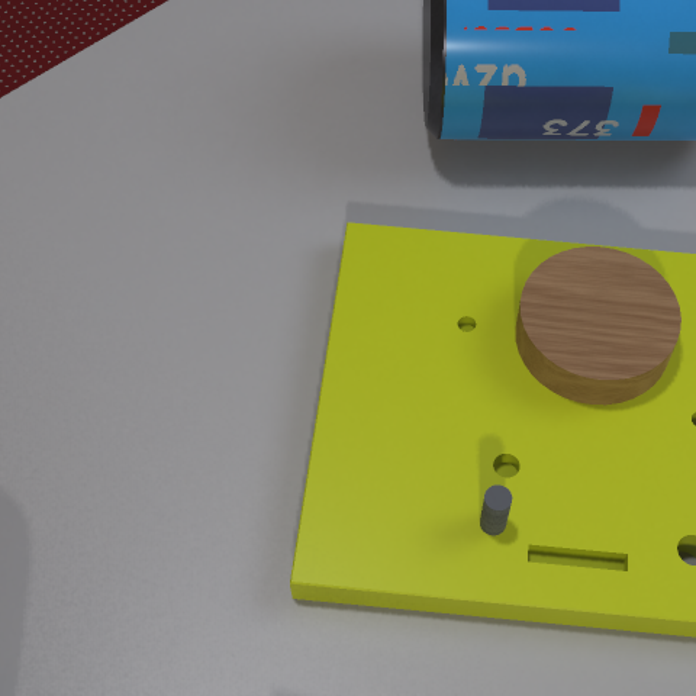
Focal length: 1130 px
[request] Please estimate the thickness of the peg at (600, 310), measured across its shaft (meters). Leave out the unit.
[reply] 0.050
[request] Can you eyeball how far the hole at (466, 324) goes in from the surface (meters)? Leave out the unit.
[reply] 0.004
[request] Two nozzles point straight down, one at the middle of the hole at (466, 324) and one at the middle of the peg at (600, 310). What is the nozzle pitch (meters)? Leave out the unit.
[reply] 0.041
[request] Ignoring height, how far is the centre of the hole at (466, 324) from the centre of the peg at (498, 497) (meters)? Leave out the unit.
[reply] 0.070
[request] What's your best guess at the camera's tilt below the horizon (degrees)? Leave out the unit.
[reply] 58
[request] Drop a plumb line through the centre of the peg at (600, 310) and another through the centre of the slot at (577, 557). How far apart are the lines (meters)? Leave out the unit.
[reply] 0.077
